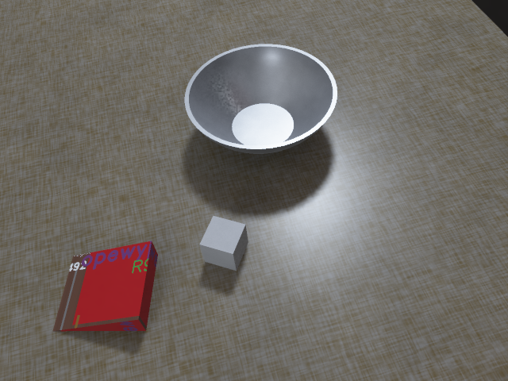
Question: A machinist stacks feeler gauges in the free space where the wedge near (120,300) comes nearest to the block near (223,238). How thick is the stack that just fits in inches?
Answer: Roughly 1.6 in

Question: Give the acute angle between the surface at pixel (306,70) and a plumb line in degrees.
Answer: Roughly 33°

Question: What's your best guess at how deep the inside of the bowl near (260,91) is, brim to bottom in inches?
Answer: Roughly 1.7 in

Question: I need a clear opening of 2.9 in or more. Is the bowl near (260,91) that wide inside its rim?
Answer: Yes

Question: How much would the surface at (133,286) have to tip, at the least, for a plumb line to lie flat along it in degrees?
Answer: Roughly 73°

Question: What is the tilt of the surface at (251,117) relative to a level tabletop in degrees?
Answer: Roughly 0°

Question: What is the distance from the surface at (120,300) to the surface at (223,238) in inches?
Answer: Roughly 3.5 in

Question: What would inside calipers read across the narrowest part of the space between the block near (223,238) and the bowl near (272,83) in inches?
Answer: Roughly 2.4 in

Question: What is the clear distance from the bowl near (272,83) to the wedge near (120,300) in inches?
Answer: Roughly 3.8 in

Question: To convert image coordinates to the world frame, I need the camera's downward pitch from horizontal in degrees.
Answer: Roughly 53°

